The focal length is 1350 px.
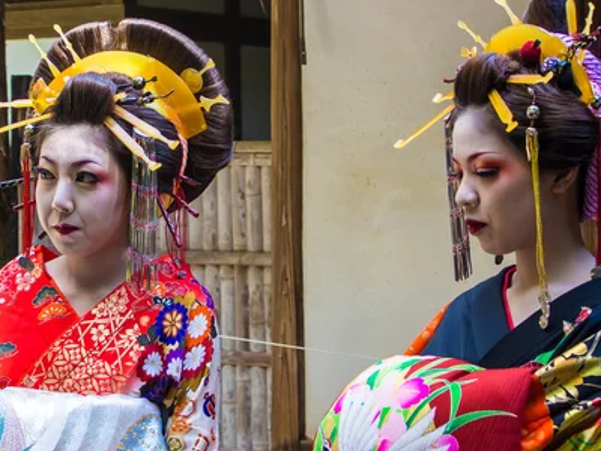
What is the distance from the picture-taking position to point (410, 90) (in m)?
5.97

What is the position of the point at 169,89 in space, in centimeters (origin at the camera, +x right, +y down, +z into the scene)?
(-35, -37, 363)

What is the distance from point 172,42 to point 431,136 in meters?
2.40

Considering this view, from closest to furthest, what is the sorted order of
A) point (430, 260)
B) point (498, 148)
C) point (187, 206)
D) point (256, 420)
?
1. point (498, 148)
2. point (187, 206)
3. point (430, 260)
4. point (256, 420)

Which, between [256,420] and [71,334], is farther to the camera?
[256,420]

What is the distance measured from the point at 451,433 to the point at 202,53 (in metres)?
1.39

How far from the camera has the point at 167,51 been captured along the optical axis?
371cm

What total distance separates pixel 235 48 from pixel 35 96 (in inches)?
250

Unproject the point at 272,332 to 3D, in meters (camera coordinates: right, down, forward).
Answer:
(-0.13, 0.50, 6.26)

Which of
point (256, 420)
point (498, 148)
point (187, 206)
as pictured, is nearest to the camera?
point (498, 148)

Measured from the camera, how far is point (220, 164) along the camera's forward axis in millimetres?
3755

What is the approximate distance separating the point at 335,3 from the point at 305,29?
0.18 metres

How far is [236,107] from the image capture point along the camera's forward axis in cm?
1013

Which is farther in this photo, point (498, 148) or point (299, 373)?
point (299, 373)

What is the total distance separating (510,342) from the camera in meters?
3.05

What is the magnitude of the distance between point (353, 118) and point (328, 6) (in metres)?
0.51

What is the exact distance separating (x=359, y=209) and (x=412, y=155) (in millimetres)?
348

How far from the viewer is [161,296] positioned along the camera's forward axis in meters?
3.54

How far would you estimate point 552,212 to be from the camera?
3.10 metres

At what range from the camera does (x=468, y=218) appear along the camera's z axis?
3100mm

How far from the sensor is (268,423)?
710 cm

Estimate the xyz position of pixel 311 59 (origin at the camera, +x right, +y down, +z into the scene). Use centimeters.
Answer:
(5, -76, 614)

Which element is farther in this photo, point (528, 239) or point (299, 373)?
point (299, 373)
